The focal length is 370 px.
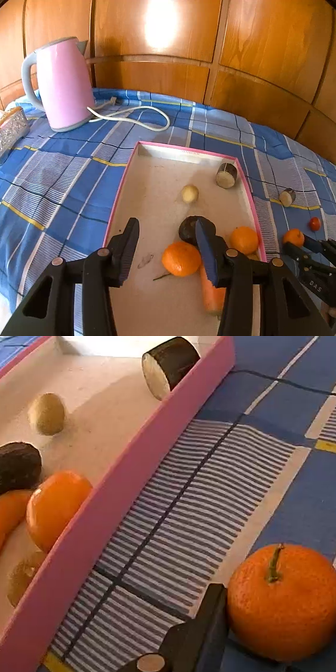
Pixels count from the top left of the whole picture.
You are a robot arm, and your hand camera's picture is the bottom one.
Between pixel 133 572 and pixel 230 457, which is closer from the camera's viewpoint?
pixel 133 572

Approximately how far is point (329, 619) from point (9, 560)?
0.510 feet

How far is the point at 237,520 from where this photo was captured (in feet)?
0.515

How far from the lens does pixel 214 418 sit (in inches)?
8.08

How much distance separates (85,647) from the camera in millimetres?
139

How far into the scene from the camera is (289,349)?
0.237 m

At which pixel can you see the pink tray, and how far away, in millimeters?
(101,521), 161 millimeters

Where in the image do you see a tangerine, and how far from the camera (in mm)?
(285, 602), 97 mm

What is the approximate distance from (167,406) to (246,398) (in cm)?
5.6

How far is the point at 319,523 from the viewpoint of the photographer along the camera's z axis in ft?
0.474

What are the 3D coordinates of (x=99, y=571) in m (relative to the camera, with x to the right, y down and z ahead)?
(-0.032, 0.030, 0.161)

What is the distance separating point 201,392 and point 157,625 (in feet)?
0.444

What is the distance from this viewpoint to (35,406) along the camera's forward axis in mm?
234

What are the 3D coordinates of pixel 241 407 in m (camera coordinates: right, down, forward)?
(0.041, -0.056, 0.205)

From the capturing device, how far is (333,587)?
0.099 metres

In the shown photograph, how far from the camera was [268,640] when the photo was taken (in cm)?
9.9

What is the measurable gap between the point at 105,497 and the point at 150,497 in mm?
29

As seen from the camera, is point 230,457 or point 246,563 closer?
point 246,563
